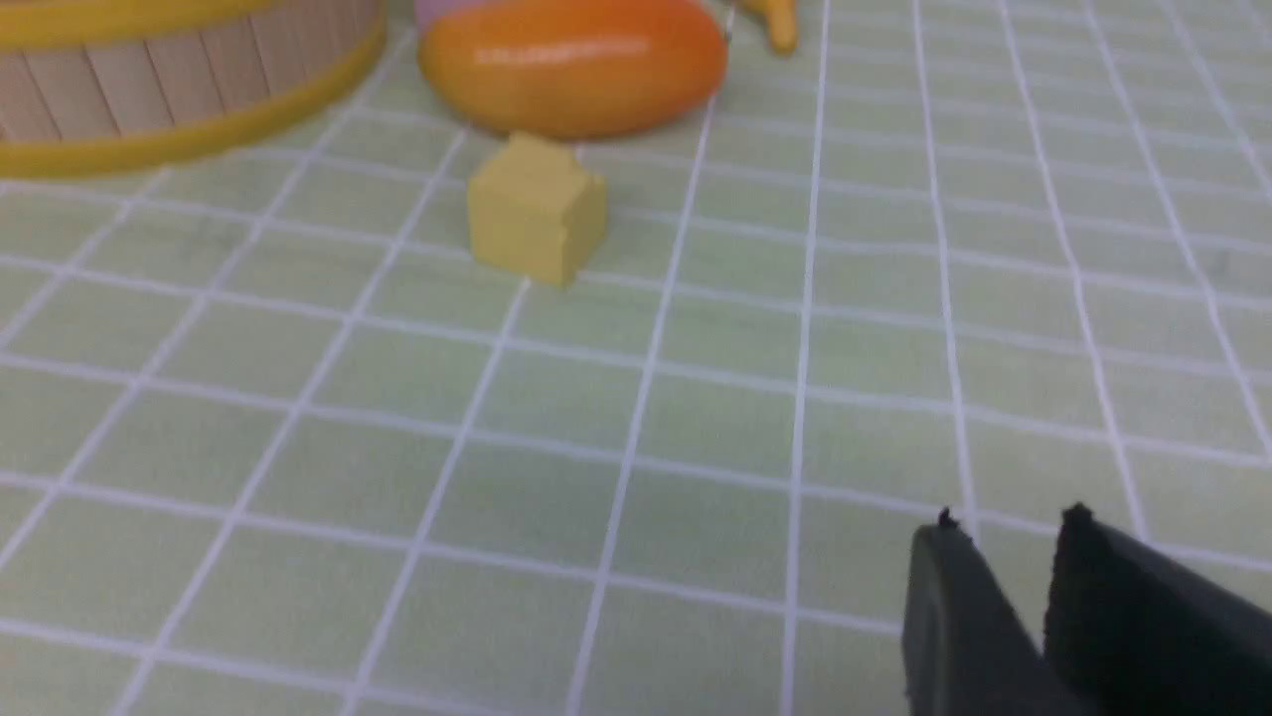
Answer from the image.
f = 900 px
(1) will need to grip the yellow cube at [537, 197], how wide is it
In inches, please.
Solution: approx. 2.0 in
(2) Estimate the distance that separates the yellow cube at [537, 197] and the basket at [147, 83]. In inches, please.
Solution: approx. 5.9 in
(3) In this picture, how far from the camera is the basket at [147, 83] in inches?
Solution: approx. 12.5 in
